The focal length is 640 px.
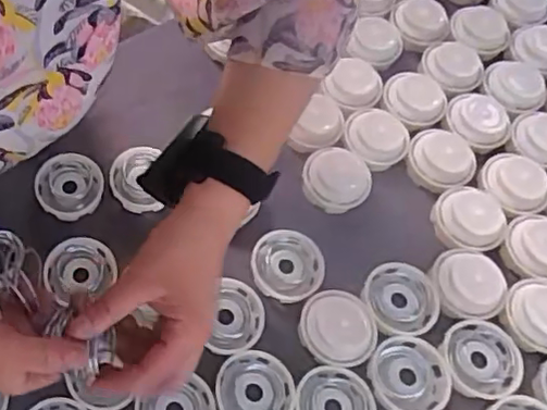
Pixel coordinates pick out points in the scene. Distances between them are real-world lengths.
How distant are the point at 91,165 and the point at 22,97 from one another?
264 mm

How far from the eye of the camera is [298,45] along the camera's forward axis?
0.406m

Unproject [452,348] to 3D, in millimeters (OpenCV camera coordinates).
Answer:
(138, 114, 570)

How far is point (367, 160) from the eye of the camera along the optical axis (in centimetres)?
62.6

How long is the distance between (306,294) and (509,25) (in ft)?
1.221

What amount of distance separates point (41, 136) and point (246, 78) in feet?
0.453

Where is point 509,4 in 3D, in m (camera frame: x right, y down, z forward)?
(0.241, -0.213, 0.728)

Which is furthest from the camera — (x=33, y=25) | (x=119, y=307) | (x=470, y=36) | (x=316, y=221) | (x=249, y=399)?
(x=470, y=36)

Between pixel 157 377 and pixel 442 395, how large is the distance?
0.268 meters

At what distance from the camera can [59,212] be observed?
0.558 meters

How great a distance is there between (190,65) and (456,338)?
1.216ft

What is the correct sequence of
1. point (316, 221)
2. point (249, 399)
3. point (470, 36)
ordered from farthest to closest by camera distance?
point (470, 36)
point (316, 221)
point (249, 399)

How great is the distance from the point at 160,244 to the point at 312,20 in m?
0.167

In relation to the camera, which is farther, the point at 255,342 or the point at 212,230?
the point at 255,342

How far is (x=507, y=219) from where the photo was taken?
24.68 inches

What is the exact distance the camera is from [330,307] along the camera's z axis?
0.549 m

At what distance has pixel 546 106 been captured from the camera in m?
0.681

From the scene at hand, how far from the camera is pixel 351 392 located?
543 millimetres

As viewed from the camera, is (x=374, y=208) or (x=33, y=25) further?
(x=374, y=208)

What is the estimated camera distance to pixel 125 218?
1.882ft

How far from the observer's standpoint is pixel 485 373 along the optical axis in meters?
0.576

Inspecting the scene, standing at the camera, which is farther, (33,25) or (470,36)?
(470,36)

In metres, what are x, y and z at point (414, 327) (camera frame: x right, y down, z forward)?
(0.111, 0.100, 0.577)
